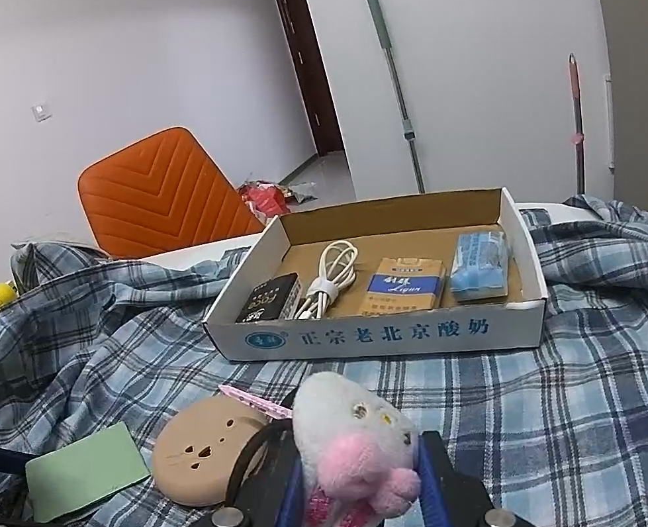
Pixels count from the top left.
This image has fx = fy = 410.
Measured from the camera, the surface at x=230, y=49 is 2947 mm away.
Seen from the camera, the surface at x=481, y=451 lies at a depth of 184 mm.
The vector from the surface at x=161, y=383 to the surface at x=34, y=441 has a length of 133 mm.
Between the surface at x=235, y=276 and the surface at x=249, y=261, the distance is 29 mm.
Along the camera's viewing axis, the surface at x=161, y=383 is 311 mm out.
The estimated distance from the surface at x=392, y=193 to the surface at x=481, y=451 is 1363 mm.
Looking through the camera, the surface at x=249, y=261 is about 373 mm away.
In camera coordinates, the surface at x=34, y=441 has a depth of 257 mm.
